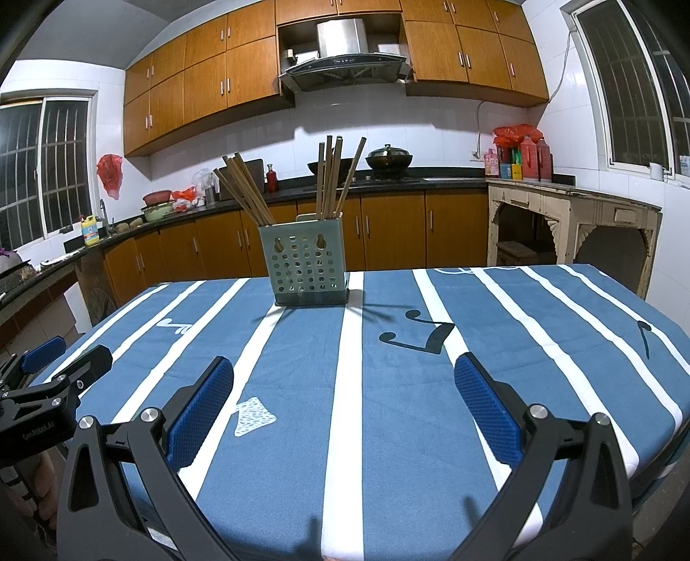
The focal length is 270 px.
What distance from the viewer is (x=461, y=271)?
53.1 centimetres

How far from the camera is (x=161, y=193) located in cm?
186.2

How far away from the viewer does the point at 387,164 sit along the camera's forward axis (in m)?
1.59

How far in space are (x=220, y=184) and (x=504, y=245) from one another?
7.159ft

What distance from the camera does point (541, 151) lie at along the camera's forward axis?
139.8 cm

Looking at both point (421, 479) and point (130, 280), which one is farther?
point (130, 280)

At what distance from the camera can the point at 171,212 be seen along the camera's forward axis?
76.93 inches

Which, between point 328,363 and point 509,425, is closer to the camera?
point 509,425

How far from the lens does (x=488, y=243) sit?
145.9 cm

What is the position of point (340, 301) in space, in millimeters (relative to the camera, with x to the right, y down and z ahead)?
(-7, 36, 448)

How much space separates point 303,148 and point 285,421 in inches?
82.11

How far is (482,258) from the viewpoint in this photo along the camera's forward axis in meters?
1.56

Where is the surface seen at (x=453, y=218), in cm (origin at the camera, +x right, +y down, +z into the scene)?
(65.5, -37.2, 148.3)

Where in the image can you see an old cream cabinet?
(574,225)

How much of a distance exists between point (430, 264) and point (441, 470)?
5.080ft

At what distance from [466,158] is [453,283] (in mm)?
1837

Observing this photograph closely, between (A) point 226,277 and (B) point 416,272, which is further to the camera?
(A) point 226,277

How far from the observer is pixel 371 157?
5.316ft
